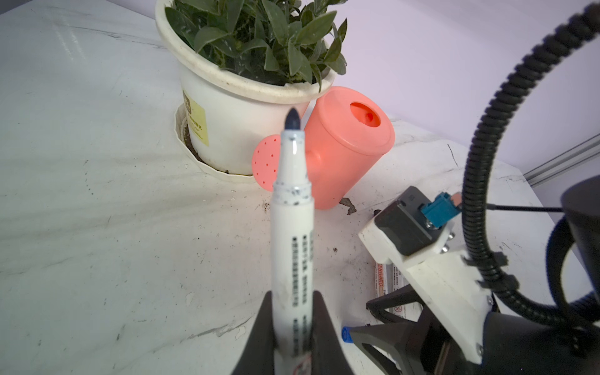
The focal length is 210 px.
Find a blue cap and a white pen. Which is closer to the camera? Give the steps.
Blue cap: at (347, 339), depth ≈ 21.5 cm
White pen: at (292, 202), depth ≈ 5.9 cm
Compare the depths: 5.9 < 21.5
Closer: white pen
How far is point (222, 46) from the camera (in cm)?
14.8
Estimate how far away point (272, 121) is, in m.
0.20
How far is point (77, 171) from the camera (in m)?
0.22
